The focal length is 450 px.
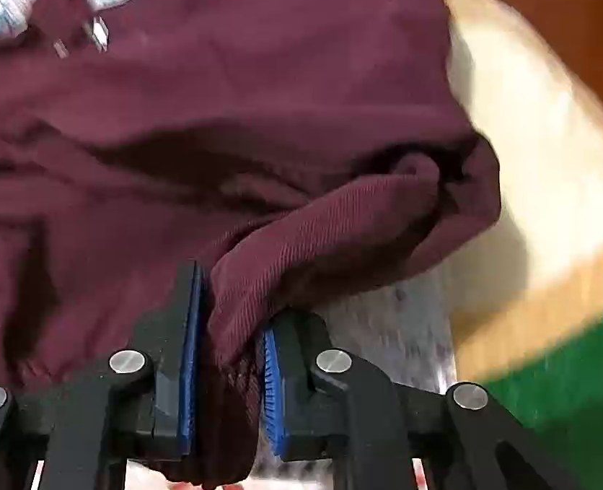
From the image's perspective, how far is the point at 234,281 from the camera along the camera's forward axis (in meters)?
0.100

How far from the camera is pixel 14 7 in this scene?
52.7cm

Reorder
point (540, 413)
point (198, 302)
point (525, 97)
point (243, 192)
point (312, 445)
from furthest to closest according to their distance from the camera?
point (525, 97) → point (243, 192) → point (540, 413) → point (198, 302) → point (312, 445)

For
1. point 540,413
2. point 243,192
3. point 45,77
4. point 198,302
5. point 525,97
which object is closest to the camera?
point 198,302

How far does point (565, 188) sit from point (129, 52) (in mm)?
314

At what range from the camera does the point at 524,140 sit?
23.5cm

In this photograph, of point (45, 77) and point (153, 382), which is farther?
point (45, 77)

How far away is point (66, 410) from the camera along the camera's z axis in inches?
2.52

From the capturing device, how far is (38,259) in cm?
21.6

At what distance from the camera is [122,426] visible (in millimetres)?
68

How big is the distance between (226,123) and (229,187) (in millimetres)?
33

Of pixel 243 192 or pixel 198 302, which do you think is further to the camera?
pixel 243 192

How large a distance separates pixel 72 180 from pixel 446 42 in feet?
0.755

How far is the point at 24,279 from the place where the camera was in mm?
208

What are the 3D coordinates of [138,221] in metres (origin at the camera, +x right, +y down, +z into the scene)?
(-0.083, -0.011, 0.219)

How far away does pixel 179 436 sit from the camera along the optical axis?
0.069 m

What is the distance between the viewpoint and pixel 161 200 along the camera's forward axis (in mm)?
224

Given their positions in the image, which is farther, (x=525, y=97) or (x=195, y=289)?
(x=525, y=97)

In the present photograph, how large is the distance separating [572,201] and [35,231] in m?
0.301

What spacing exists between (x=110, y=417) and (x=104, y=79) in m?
0.285

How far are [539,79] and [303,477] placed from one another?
272mm

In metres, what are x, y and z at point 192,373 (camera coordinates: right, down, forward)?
(-0.020, 0.025, 0.081)

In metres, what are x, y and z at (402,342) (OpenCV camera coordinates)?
(0.044, 0.043, 0.188)
